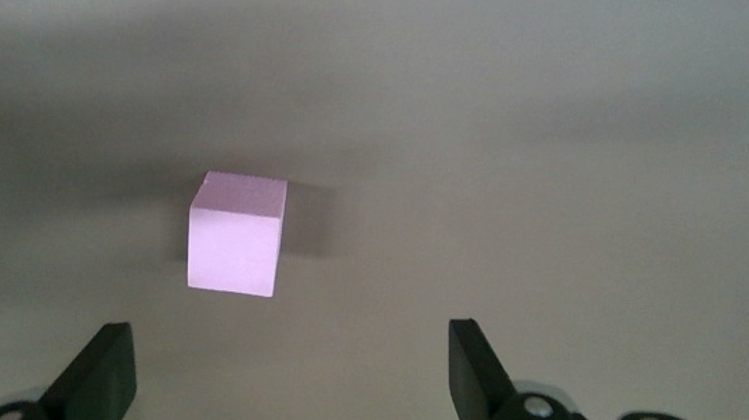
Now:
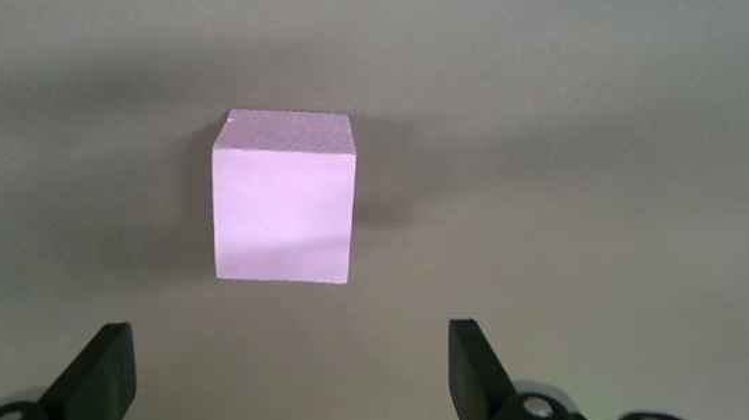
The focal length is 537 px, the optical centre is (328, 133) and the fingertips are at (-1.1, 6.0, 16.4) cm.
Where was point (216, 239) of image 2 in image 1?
[188, 265]
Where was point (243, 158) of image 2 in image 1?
[209, 214]
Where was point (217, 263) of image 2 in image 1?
[189, 280]
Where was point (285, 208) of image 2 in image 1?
[234, 248]
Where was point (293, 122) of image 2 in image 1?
[247, 186]
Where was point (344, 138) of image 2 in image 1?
[277, 203]
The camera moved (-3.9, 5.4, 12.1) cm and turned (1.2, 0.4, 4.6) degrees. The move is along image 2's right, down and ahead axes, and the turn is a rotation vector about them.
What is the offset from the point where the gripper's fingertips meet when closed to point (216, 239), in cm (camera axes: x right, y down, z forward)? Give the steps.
Same point in image 1: (188, 265)
Lens distortion: small
With the camera's turn undone = (188, 265) rotated by (-1.2, -0.4, -4.6) degrees = (195, 288)
Parallax in y = 288 - 239 = 49 px
Pixels from centre = 288 - 133 = 155 px
Depth = (focal length * move down - pixels from centre * move ahead) / parallax = (537 * 5.4 - 155 * 12.1) / 49 = (2899.8 - 1875.5) / 49 = 1024.3 / 49 = 20.9 cm
Right of the camera = (x - centre x) * depth / focal length = (216 - 328) * 20.9 / 537 = -4.4 cm
Down from the camera = (y - centre y) * depth / focal length = (239 - 133) * 20.9 / 537 = 4.1 cm
From the fingertips = (right, down, depth) - fingertips = (-4.4, 4.1, 20.9) - (-1.1, 6.0, 16.4) = (-3.3, -1.9, 4.5) cm
If I closed now, would that point be between the fingertips? no
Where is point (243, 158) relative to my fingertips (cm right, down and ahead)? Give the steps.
Same point in image 1: (209, 214)
Lens distortion: small
With the camera's turn undone = (209, 214) rotated by (-1.2, -0.4, -4.6) degrees = (212, 235)
Parallax in y = 235 - 158 = 77 px
Pixels from centre = 235 - 133 = 102 px
Depth = (focal length * move down - pixels from centre * move ahead) / parallax = (537 * 5.4 - 102 * 12.1) / 77 = (2899.8 - 1234.2) / 77 = 1665.6 / 77 = 21.6 cm
Right of the camera = (x - centre x) * depth / focal length = (243 - 328) * 21.6 / 537 = -3.4 cm
Down from the camera = (y - centre y) * depth / focal length = (158 - 133) * 21.6 / 537 = 1.0 cm
From the fingertips = (right, down, depth) - fingertips = (-3.4, 1.0, 21.6) - (-1.1, 6.0, 16.4) = (-2.3, -5.0, 5.2) cm
If I closed now, would that point be between the fingertips? no
